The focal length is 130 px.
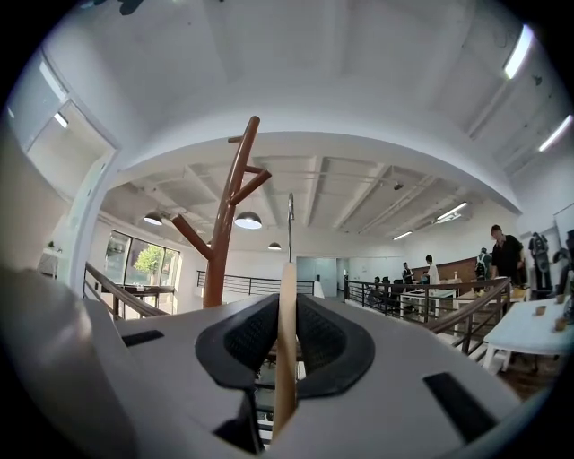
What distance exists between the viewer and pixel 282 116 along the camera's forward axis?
0.91 meters

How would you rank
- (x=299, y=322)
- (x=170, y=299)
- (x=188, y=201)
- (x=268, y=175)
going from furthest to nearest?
1. (x=170, y=299)
2. (x=188, y=201)
3. (x=268, y=175)
4. (x=299, y=322)

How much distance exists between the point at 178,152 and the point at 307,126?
1138mm

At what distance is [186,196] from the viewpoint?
12.239ft

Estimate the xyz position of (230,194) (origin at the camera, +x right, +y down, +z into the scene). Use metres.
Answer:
(-0.118, -0.068, 0.255)

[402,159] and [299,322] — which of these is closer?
[299,322]

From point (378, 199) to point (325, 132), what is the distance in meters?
3.99

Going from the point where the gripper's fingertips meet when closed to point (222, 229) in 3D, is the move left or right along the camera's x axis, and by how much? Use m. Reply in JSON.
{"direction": "left", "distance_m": 0.110}

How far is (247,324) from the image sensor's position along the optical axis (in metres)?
0.07

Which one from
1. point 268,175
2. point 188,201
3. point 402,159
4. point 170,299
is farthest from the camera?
point 170,299

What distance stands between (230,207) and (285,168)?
3285mm

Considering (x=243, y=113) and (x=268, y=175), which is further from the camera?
(x=243, y=113)

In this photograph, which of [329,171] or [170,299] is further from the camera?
[170,299]

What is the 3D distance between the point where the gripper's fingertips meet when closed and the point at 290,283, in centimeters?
1.1

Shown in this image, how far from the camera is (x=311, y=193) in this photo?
4.17 m

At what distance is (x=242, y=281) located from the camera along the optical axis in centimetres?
616.2

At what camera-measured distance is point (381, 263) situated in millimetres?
5645

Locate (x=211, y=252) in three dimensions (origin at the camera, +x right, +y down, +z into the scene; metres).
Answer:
(-0.129, 0.041, 0.207)

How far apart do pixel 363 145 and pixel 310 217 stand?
475.4 cm

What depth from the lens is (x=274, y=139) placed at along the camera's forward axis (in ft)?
2.96

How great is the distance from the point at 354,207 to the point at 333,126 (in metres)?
4.04

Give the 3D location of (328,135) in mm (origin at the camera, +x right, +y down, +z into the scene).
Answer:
(287, -663, 844)

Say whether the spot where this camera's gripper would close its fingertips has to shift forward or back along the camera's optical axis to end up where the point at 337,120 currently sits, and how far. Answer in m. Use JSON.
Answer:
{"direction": "forward", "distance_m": 0.770}

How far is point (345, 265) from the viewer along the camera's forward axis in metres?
6.26

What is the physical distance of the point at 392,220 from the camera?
466.4cm

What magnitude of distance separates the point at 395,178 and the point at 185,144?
4.20 meters

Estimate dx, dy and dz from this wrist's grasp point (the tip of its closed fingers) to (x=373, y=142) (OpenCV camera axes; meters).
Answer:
(0.651, -0.701, 0.726)
